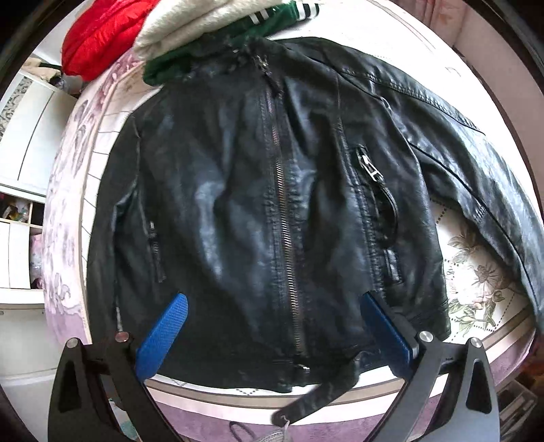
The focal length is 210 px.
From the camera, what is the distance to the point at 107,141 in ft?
1.123

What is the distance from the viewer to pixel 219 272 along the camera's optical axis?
8.12 inches

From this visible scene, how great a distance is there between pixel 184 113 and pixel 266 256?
0.251m

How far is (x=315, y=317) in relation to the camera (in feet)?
0.587

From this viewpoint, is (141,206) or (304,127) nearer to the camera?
(304,127)

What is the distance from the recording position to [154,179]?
9.76 inches

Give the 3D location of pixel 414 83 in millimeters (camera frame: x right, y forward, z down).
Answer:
(186, 170, -190)

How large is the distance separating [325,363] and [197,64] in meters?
0.491

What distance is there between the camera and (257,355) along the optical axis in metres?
0.187

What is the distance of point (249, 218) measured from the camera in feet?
0.687

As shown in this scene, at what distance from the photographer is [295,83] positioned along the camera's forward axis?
0.216 metres

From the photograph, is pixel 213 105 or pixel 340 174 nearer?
pixel 340 174

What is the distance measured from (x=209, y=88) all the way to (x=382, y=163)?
0.271 metres

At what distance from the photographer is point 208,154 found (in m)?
0.235

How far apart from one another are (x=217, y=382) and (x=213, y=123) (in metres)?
0.328

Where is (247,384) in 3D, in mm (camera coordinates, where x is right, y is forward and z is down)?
(-28, 187, 174)

